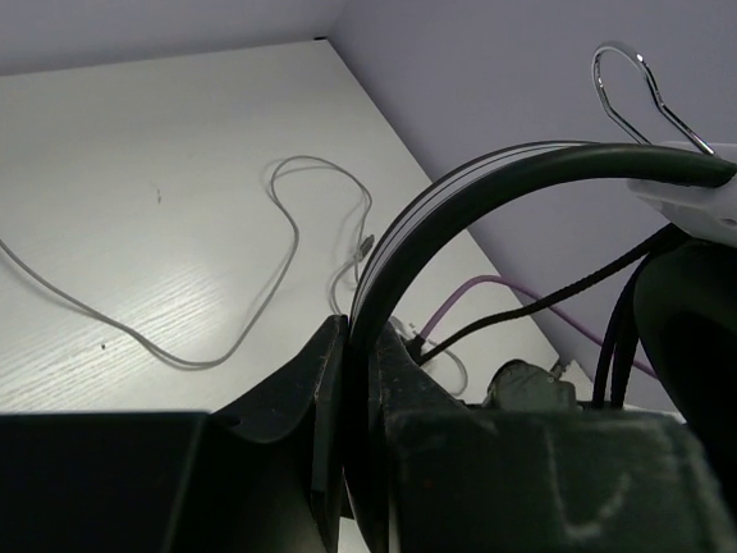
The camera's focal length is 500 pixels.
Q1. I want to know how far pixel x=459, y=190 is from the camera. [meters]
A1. 0.110 meters

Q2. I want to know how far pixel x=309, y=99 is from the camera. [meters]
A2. 0.800 meters

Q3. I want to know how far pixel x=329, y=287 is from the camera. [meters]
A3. 0.656 meters

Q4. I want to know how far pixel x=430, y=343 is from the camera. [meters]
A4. 0.695 meters

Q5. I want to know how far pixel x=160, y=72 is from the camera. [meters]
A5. 0.662 meters

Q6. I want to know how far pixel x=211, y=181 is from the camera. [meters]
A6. 0.629 meters

